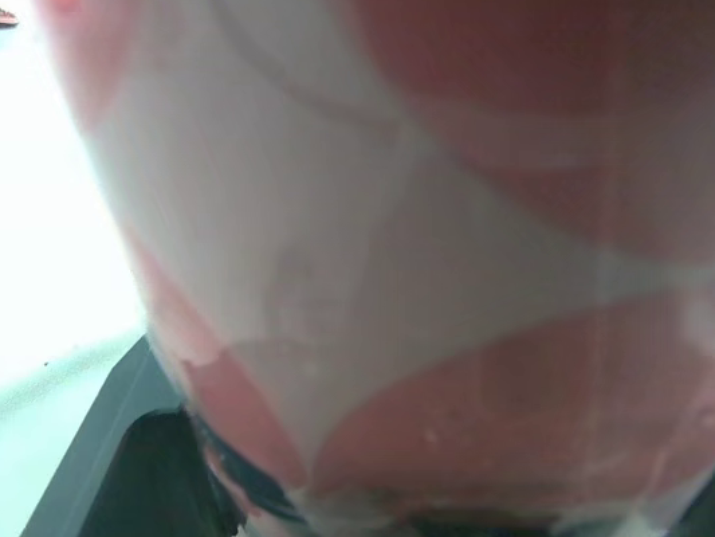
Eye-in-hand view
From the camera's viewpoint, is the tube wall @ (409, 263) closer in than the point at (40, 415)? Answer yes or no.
Yes
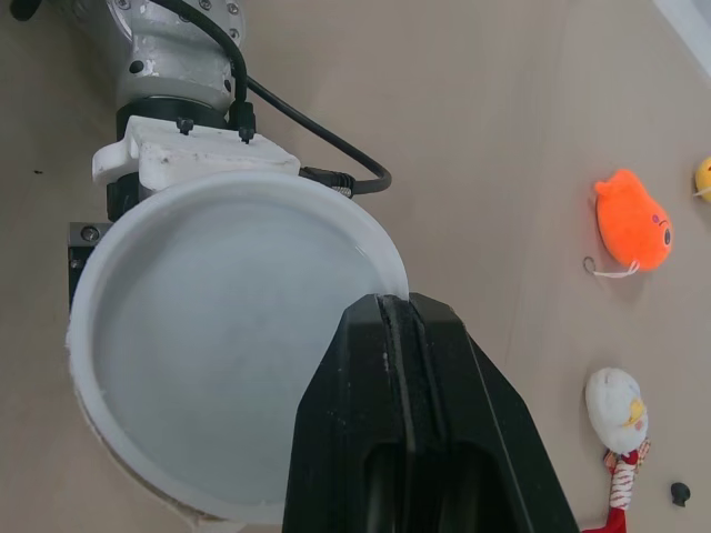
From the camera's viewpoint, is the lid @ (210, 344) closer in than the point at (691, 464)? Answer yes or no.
Yes
